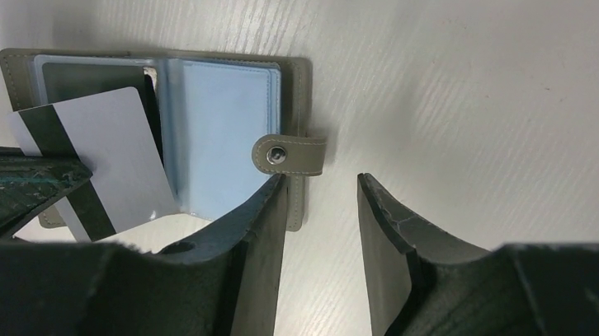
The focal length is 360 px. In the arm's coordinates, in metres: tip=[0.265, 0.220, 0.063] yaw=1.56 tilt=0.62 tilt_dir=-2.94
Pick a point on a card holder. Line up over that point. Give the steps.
Card holder: pixel (299, 150)
Where the gripper would land: (337, 141)
Offset right in the image ≈ -0.017 m
Offset up in the image ≈ 0.002 m
Image right, in the arm's axes = (cos(yaw), sin(yaw)) = (cos(1.56), sin(1.56)) = (0.011, 1.000)
Image up, in the arm's axes = (-sin(yaw), cos(yaw)) = (-1.000, 0.011)
Move = offset right × image right + offset up × image up = -0.017 × (0.011, 1.000) + 0.002 × (-1.000, 0.011) = (-0.002, -0.017) m
New position = tip + move = (0.265, 0.220) + (-0.002, -0.017) = (0.263, 0.203) m
Length of the move = √((-0.002)² + (-0.017)²) = 0.017 m
Lined up before the move (within 0.02 m)? 0.017 < 0.02, so yes
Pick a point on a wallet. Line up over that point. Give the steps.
Wallet: pixel (162, 72)
Where the gripper would land: (337, 141)
Offset right in the image ≈ -0.095 m
Offset up in the image ≈ 0.039 m
Image right, in the arm's axes = (cos(yaw), sin(yaw)) = (cos(1.56), sin(1.56)) = (0.011, 1.000)
Image up, in the arm's axes = (-sin(yaw), cos(yaw)) = (-1.000, 0.011)
Move = offset right × image right + offset up × image up = -0.095 × (0.011, 1.000) + 0.039 × (-1.000, 0.011) = (-0.040, -0.095) m
New position = tip + move = (0.265, 0.220) + (-0.040, -0.095) = (0.225, 0.125) m
Length of the move = √((-0.040)² + (-0.095)²) = 0.103 m
Lined up before the move (within 0.02 m)? 0.103 ≥ 0.02, so no
